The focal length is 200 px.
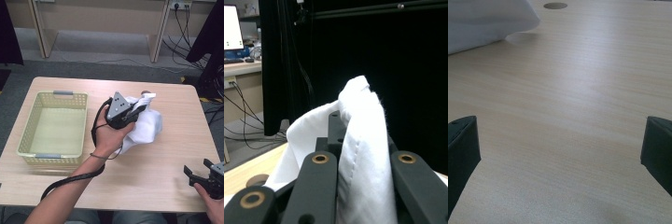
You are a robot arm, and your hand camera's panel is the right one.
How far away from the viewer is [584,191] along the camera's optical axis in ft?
0.43

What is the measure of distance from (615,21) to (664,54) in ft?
0.41

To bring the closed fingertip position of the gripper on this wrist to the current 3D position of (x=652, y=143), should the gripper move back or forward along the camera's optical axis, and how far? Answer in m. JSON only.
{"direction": "back", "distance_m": 0.019}

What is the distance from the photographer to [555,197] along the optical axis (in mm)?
127

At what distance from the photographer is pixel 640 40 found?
0.968 ft

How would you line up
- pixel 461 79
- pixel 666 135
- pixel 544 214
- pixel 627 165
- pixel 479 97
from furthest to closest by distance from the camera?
pixel 461 79 → pixel 479 97 → pixel 627 165 → pixel 544 214 → pixel 666 135

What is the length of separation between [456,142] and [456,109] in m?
0.13

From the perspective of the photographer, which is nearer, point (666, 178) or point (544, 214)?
point (666, 178)

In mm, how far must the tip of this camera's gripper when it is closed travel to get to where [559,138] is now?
50

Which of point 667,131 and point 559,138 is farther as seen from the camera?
point 559,138

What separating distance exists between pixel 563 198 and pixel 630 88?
134mm

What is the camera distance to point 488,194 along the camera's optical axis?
12.6 cm

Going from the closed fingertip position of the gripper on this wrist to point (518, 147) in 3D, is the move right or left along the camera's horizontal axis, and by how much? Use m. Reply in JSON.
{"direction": "left", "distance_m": 0.030}

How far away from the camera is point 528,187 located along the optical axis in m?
0.13

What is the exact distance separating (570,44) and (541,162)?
19.3cm

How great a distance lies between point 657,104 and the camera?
0.19 m

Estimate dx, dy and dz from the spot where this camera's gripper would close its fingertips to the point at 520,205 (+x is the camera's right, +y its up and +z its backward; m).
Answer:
(-0.022, -0.051, -0.009)

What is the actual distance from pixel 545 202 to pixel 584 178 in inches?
1.20

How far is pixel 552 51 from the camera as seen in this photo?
26.7 cm

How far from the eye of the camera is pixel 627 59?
25.5 cm

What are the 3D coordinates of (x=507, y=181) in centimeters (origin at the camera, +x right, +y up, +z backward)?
(-3.5, -4.6, -13.2)

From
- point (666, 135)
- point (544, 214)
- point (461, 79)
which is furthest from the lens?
point (461, 79)

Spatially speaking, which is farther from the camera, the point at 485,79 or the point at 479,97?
the point at 485,79

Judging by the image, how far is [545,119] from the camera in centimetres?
17.5

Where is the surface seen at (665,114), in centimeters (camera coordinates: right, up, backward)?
(9.1, -0.2, -18.5)

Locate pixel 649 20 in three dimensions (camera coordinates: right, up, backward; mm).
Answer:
(149, 155, -355)
